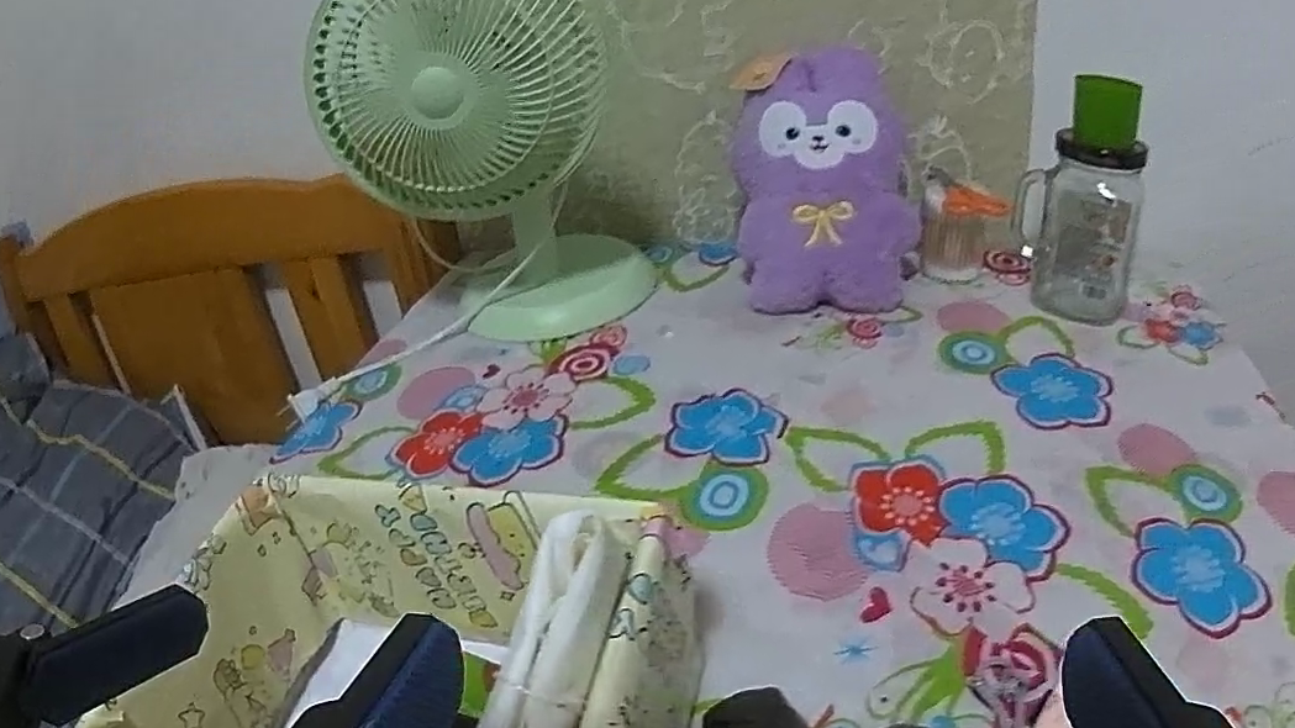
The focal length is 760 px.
Question: If the photo is rotated 180 degrees, on which side of the green lid does the purple plush toy appear, right or left?
1) left
2) right
Answer: 2

Question: If this photo were rotated 90 degrees counterclockwise, would the purple plush toy be above or below the green lid?
1) below
2) above
Answer: 1

